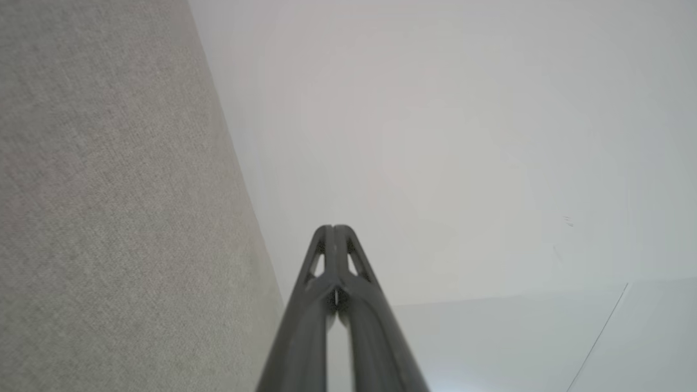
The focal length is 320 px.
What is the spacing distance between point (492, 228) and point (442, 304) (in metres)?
0.267

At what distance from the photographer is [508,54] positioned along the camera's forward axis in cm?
49.1

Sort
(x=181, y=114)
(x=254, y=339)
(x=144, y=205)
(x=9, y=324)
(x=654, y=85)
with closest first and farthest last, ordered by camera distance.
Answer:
1. (x=9, y=324)
2. (x=144, y=205)
3. (x=181, y=114)
4. (x=254, y=339)
5. (x=654, y=85)

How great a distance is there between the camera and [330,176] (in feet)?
2.101

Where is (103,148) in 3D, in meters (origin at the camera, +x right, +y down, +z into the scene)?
(-0.147, -0.028, 0.181)

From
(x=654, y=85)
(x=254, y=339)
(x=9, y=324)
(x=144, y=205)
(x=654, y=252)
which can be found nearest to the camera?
(x=9, y=324)

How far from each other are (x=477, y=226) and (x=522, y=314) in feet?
1.183

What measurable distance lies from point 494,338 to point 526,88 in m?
0.717

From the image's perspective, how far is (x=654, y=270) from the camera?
0.734m

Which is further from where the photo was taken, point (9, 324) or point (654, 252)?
point (654, 252)

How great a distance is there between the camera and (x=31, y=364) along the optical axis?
133 mm

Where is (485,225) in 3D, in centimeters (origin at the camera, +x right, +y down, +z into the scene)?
(29.4, 6.2, 69.2)

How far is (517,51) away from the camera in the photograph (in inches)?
19.19

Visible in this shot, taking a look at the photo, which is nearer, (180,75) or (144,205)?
(144,205)

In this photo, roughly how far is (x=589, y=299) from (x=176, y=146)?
0.997 meters

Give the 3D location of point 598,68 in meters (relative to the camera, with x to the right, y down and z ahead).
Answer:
(0.392, -0.200, 0.491)

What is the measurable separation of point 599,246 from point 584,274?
92 millimetres

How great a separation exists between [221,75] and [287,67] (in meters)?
0.114

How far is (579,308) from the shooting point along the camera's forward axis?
84.0 centimetres

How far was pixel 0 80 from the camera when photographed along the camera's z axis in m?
0.125

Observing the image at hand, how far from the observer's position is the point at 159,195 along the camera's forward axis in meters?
0.227

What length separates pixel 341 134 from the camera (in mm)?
589

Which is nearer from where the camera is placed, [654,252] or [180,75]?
[180,75]
